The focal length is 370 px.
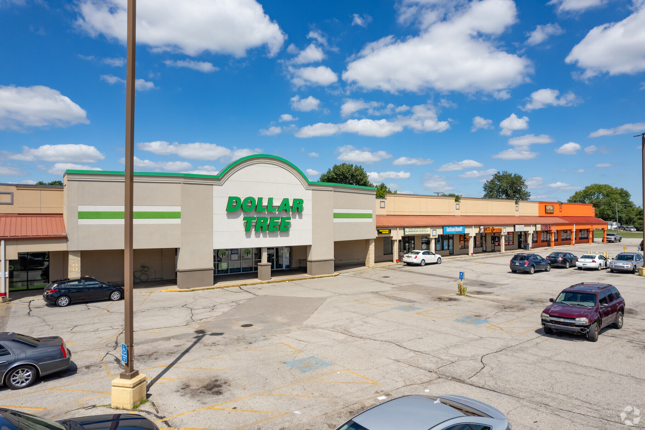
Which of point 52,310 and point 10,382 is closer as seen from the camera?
point 10,382

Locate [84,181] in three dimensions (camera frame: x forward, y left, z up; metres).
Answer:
(23.02, 14.65, 2.05)

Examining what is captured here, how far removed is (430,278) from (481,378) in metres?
20.0

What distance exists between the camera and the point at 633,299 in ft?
70.4

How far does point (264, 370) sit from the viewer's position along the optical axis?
1117cm

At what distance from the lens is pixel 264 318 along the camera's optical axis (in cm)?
1777

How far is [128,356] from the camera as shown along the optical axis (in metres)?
8.64

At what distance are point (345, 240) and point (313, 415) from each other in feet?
90.3

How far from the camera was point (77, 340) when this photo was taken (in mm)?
14375

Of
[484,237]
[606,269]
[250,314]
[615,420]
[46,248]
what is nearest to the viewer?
[615,420]

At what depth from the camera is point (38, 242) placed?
21.9 meters

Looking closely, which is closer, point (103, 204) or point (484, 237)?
point (103, 204)

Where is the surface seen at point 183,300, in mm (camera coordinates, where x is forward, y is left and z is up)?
(22016, 8184, -5044)

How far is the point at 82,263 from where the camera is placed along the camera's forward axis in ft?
84.0

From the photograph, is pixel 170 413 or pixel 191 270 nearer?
pixel 170 413

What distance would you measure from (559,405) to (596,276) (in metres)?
26.3

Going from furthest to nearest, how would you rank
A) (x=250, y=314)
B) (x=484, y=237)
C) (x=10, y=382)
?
1. (x=484, y=237)
2. (x=250, y=314)
3. (x=10, y=382)

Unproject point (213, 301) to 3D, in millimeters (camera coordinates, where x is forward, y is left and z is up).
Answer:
(21844, 6406, -5042)

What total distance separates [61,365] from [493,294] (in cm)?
2227

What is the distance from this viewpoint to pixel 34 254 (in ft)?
80.3

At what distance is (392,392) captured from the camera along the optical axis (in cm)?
957

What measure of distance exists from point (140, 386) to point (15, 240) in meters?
18.5

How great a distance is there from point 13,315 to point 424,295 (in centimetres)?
2185
